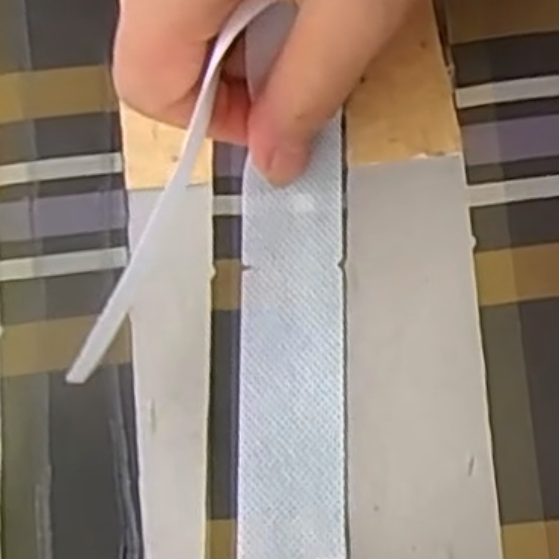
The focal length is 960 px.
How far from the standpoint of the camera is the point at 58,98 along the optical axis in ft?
0.90

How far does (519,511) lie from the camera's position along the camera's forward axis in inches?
8.75

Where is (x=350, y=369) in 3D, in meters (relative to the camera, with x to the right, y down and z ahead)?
(0.019, 0.023, 0.247)

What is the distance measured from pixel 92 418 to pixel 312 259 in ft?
0.23

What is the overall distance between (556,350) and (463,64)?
0.259ft

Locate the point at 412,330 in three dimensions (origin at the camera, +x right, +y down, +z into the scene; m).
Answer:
(0.034, 0.013, 0.245)

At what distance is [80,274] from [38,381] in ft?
0.10

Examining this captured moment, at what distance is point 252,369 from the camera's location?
0.25m

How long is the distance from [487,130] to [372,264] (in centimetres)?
4.5

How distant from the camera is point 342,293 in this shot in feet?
0.82

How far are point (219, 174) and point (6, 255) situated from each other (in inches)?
2.37

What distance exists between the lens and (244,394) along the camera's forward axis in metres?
0.25

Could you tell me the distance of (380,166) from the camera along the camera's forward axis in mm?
256

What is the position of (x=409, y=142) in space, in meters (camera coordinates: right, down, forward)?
(0.035, -0.036, 0.256)

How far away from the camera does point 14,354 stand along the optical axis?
0.853 feet

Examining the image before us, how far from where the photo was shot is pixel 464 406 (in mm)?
238

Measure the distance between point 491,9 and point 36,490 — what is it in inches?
6.71

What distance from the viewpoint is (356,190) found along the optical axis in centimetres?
25.6
